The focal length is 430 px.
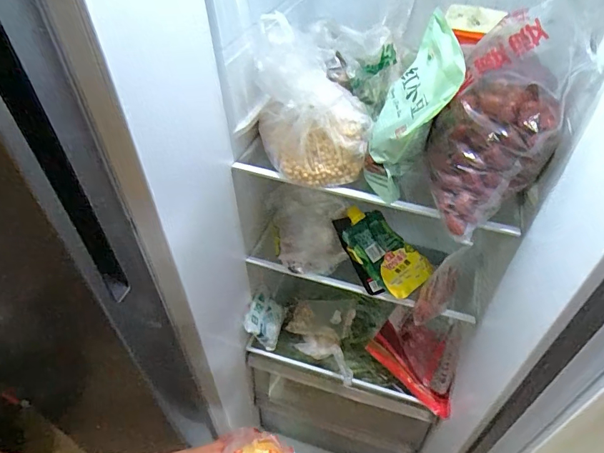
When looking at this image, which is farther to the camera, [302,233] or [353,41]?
[302,233]

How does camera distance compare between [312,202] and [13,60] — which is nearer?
[13,60]

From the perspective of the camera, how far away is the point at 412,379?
81.0 cm

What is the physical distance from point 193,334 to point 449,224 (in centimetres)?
42.7

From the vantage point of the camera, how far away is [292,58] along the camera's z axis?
0.530 metres

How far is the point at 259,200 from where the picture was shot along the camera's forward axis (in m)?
0.754

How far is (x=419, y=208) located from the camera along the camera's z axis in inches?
22.63

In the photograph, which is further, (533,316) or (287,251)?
(287,251)

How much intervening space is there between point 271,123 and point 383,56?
0.208 m

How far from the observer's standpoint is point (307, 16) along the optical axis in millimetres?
703

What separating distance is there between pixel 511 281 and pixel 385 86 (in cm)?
34.3

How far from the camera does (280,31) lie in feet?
1.597

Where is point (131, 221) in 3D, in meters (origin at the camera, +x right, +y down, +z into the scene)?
(-0.192, -0.006, 0.509)

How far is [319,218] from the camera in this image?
0.720 metres

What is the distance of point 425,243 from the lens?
103.3 cm

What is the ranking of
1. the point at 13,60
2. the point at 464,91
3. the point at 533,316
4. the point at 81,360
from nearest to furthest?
the point at 13,60 → the point at 464,91 → the point at 533,316 → the point at 81,360

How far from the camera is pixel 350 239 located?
0.732 meters

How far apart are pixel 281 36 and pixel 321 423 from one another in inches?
35.26

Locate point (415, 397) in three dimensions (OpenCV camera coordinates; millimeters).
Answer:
(218, 325, 801)

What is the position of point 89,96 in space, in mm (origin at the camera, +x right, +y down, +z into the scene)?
(-193, -120, 412)

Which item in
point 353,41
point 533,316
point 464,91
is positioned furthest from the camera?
point 353,41

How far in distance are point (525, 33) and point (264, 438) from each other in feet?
1.628

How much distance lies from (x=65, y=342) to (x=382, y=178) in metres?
0.755
